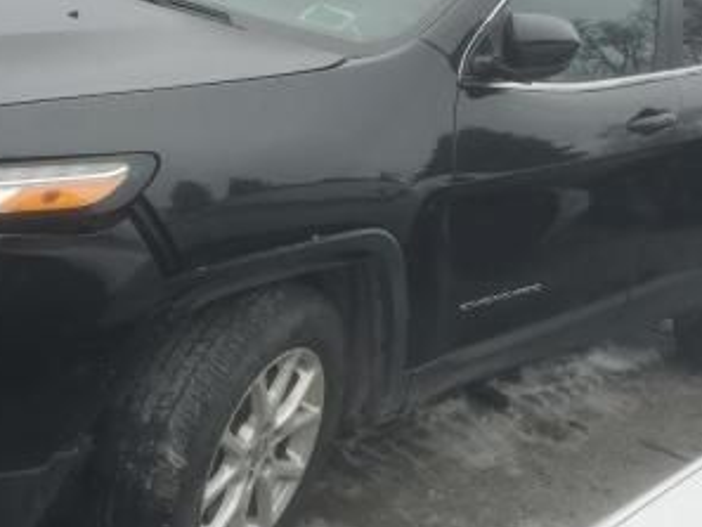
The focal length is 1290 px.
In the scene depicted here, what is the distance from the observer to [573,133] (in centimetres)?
354

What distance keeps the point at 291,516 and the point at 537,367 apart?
2075 mm

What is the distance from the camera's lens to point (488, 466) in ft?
13.3

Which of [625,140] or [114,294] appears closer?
[114,294]

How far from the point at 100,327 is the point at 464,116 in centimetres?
118

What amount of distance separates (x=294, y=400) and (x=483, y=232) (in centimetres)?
70

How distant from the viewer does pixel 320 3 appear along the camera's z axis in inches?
130

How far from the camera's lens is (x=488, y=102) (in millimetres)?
3243

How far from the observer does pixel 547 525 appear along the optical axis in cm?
380

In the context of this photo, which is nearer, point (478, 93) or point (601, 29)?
point (478, 93)

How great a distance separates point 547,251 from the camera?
3601mm

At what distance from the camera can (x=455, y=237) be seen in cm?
320

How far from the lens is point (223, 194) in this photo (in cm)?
256

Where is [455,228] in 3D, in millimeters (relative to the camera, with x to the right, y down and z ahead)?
(253, -88, 3185)

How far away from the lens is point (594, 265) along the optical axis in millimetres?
3858

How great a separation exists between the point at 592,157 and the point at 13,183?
1.85 m

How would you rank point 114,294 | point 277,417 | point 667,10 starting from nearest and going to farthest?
point 114,294
point 277,417
point 667,10

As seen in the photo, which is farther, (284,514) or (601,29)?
(601,29)

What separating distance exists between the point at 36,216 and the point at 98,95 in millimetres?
342

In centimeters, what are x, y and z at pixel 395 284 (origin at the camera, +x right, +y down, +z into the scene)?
(10, 5, 305)

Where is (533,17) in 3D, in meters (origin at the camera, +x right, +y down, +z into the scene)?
(0.44, -0.60, 3.20)

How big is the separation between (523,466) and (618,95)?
1197mm

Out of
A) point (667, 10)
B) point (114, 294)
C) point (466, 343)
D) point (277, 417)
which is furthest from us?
point (667, 10)
